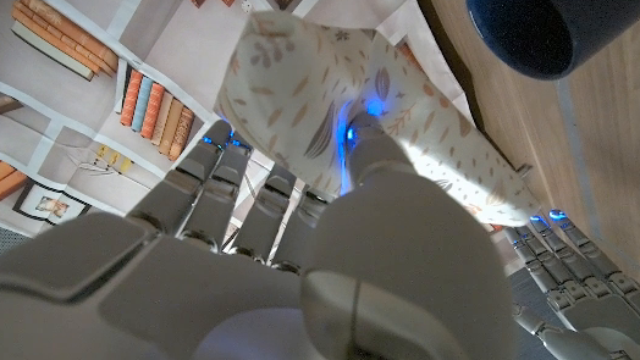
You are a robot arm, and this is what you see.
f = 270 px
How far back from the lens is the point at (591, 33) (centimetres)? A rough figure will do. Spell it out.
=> Sixteen centimetres
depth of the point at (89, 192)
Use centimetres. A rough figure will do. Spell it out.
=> Fifty-one centimetres
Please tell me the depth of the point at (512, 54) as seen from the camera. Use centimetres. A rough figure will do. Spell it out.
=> Twenty-two centimetres
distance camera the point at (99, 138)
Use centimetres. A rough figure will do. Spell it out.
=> Forty-six centimetres
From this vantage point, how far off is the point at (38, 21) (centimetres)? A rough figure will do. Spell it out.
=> Thirty-five centimetres
